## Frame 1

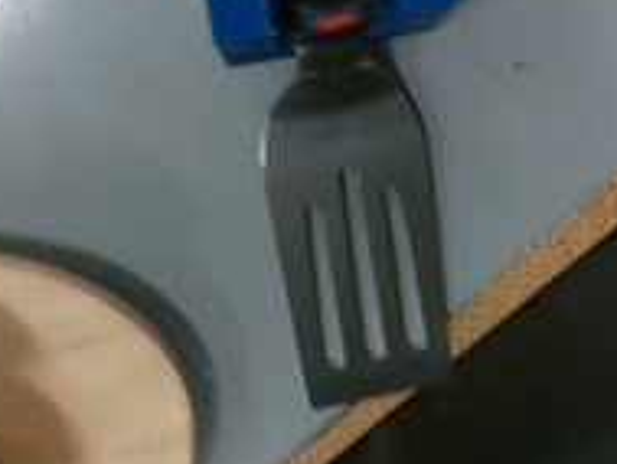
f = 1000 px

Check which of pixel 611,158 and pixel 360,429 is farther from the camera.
Pixel 360,429.
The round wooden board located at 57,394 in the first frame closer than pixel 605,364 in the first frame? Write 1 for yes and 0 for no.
1
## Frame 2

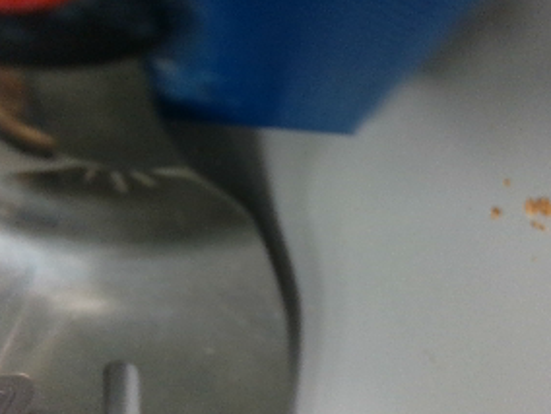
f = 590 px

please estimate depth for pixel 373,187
7.4 cm.
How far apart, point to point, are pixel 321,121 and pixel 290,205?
1.1 cm.
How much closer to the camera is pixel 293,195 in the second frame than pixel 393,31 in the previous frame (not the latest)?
14.4 cm.
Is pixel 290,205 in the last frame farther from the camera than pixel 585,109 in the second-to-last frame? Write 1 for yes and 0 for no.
0
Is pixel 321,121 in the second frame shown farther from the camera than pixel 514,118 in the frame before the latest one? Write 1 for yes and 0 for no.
0
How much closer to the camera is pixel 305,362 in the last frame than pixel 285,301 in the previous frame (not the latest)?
18.7 cm.
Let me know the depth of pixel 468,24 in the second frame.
6.9 cm.
